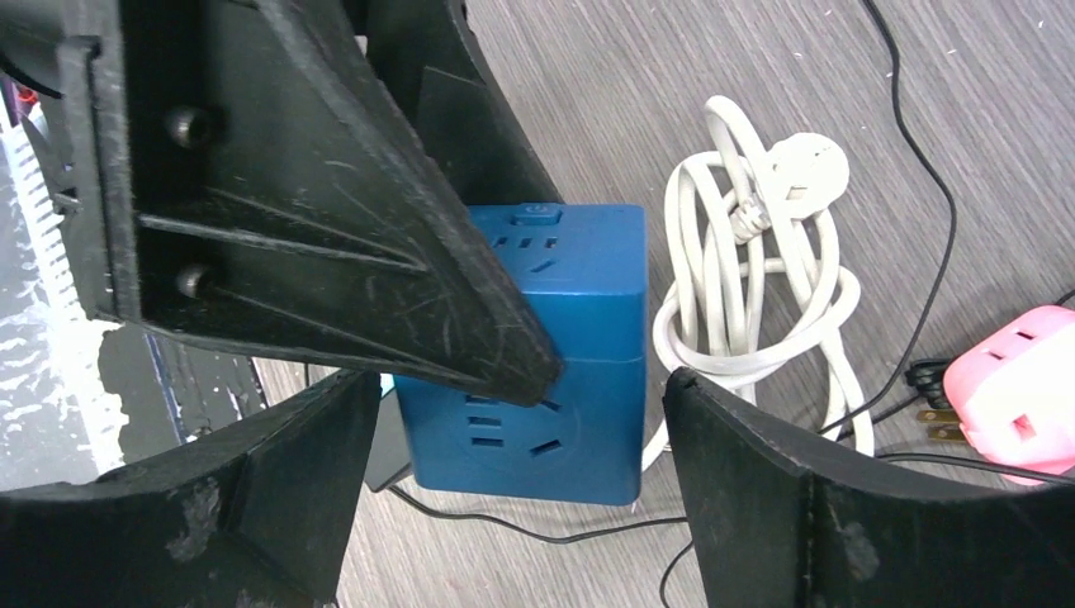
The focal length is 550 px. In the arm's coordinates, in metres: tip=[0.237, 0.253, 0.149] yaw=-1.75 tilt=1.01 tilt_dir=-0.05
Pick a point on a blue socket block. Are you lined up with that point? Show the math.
Blue socket block: pixel (554, 450)
Going straight down, the gripper lands at: (519, 377)
Gap right in the image ≈ 0.012 m
Gap up in the image ≈ -0.017 m
Image right, in the arm's axes = (cos(yaw), sin(yaw)) = (cos(-1.75), sin(-1.75)) = (-0.178, -0.984)
Image up, in the arm's axes = (-sin(yaw), cos(yaw)) = (0.984, -0.178)
Move = gap right · image right + gap up · image up = 0.012 · (-0.178, -0.984) + (-0.017) · (0.984, -0.178) = (-0.019, -0.009) m
Target = tip + move = (0.237, 0.253) + (-0.019, -0.009) = (0.218, 0.244) m
Distance to move = √((-0.019)² + (-0.009)²) = 0.021 m
Lined up (within 0.02 m)? 0.021 ≥ 0.02, so no
